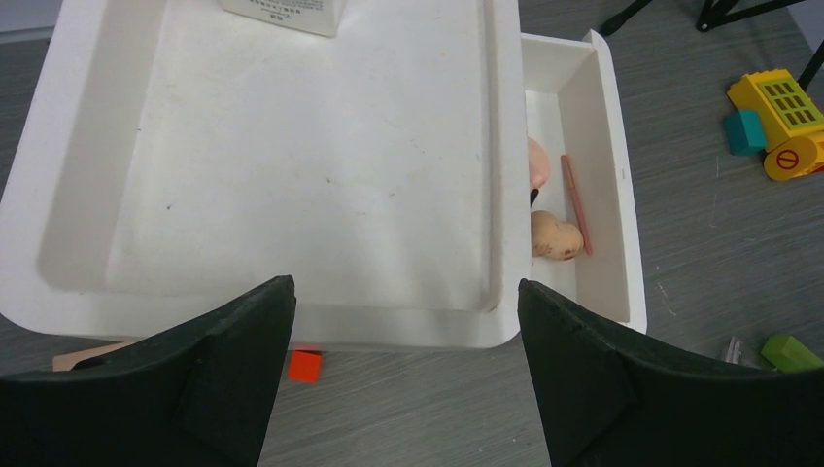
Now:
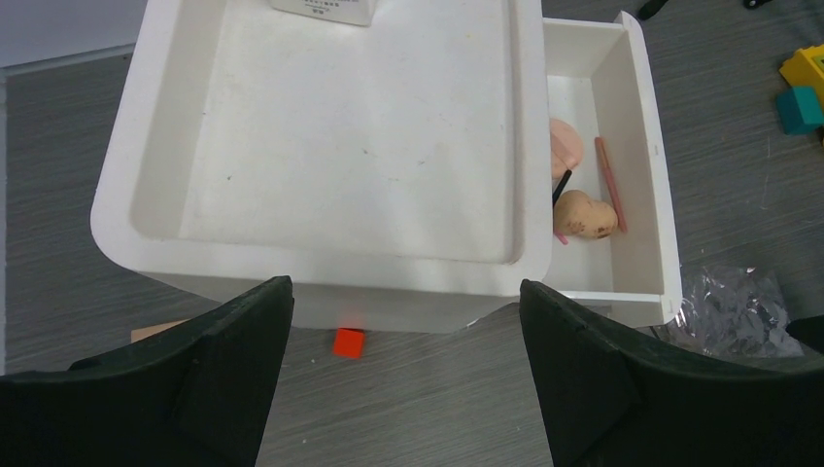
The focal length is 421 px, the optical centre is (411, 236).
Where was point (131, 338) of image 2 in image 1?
[54, 363]
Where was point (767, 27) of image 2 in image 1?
[716, 51]
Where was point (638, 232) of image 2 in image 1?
[604, 255]
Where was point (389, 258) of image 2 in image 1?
[356, 309]
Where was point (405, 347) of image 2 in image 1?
[365, 369]
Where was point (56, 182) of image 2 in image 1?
out of view
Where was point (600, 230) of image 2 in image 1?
[567, 252]
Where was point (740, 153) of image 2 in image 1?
[693, 171]
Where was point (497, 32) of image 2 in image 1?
[474, 52]
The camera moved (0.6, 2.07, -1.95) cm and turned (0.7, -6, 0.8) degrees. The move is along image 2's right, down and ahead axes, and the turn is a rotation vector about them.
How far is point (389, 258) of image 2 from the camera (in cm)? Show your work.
Same point in image 1: (356, 309)
Lens distortion: small
With the camera's turn undone = (356, 309) rotated by (-0.7, 6, -0.8) degrees = (401, 314)
Parallax in y = 314 - 258 = 56 px
Pixels from centre = 314 - 236 = 78 px
Depth = (focal length · move down - pixels from centre · move ahead) / parallax = (421 · 2.07 - 78 · (-1.95)) / 56 = (871.47 - (-152.1)) / 56 = 1023.57 / 56 = 18.3 cm
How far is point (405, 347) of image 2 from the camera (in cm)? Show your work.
Same point in image 1: (365, 369)
Lens distortion: small
With the camera's turn undone = (365, 369) rotated by (-0.7, 6, -0.8) degrees = (411, 374)
Parallax in y = 374 - 347 = 27 px
Pixels from centre = 374 - 236 = 138 px
Depth = (focal length · move down - pixels from centre · move ahead) / parallax = (421 · 2.07 - 138 · (-1.95)) / 27 = (871.47 - (-269.1)) / 27 = 1140.57 / 27 = 42.2 cm
